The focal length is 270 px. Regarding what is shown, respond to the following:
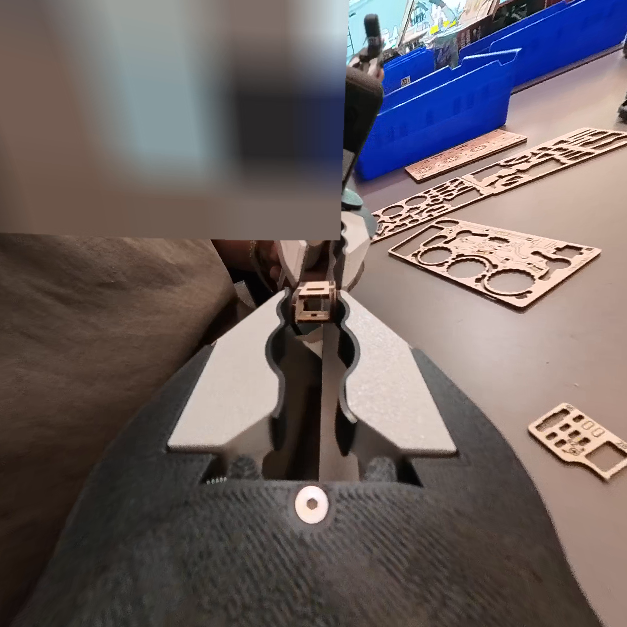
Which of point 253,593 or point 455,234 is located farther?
point 455,234

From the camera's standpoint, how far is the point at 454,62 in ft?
2.72

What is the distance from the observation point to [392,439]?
0.213ft

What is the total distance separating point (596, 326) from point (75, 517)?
0.27 meters

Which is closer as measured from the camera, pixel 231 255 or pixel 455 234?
pixel 455 234

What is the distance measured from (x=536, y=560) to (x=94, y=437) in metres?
0.17

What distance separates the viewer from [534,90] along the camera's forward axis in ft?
1.91

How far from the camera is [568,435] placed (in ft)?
0.48

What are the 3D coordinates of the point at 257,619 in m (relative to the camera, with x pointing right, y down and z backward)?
(-0.008, 0.043, -0.038)

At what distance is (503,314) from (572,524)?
13.8 cm

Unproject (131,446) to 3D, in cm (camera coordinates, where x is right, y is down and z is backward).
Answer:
(-4.2, 3.1, -6.3)

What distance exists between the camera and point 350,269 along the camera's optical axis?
0.546 feet

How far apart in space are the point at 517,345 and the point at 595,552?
0.12 metres

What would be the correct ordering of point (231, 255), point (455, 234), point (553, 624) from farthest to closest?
point (231, 255), point (455, 234), point (553, 624)

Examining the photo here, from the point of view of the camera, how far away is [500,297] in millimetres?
226

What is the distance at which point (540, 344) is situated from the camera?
7.44 inches

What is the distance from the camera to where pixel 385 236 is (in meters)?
0.37

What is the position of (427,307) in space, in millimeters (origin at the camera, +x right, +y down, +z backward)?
(106, -6, -253)

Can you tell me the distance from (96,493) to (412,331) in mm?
228

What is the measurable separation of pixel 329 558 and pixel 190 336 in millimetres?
190

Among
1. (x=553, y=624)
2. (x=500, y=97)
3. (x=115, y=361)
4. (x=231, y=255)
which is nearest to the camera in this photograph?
(x=553, y=624)

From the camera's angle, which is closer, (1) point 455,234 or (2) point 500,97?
(1) point 455,234

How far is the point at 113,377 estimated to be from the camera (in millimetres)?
151
